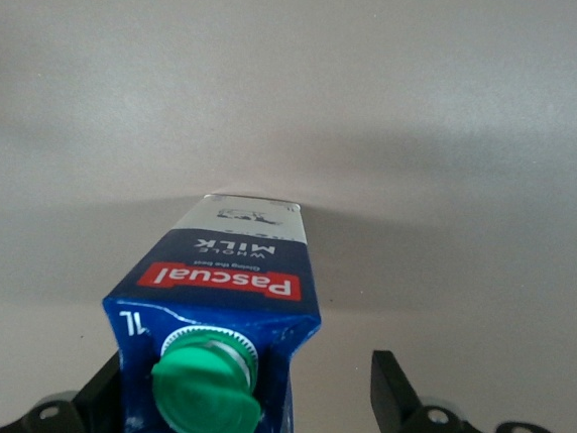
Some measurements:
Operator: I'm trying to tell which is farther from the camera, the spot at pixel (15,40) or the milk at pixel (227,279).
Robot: the spot at pixel (15,40)
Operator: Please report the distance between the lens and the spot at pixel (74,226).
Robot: 30.7 centimetres
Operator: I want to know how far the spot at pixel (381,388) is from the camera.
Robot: 13.4 centimetres
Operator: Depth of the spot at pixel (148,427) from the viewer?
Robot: 12.4 centimetres
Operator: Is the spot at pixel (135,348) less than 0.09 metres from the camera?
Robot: no
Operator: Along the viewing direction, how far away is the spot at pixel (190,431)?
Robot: 11.5 centimetres
